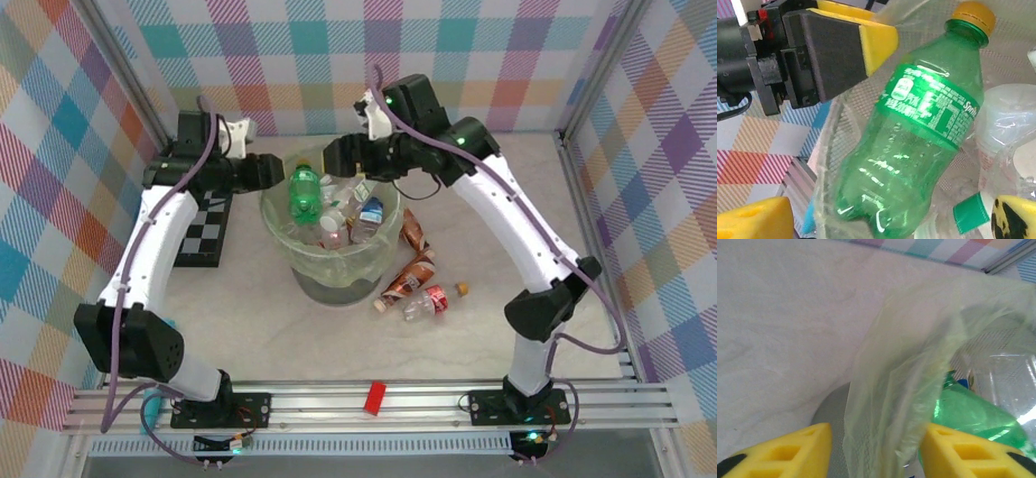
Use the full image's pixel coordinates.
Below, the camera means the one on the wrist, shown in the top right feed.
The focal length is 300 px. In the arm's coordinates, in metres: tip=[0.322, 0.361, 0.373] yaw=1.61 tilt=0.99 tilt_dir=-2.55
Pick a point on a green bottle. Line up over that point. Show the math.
Green bottle: at (920, 137)
Going straight down, the gripper lands at: (990, 207)
Error right in the image ≈ -0.027 m
Error up in the image ≈ 0.037 m
Image right, in the arm's axes = (cos(yaw), sin(yaw)) = (cos(1.61), sin(1.61)) = (-0.039, 0.999)
Image up, in the arm's axes = (-sin(yaw), cos(yaw)) = (-0.999, -0.039)
Move = error right · image right + error up · image up = -0.027 · (-0.039, 0.999) + 0.037 · (-0.999, -0.039) = (-0.036, -0.028) m
New position = tip + move = (0.322, 0.361) + (-0.036, -0.028) = (0.286, 0.333) m
Distance to move = √((-0.036)² + (-0.028)²) = 0.046 m
Lined up before moving (within 0.02 m)? 0.046 ≥ 0.02, so no
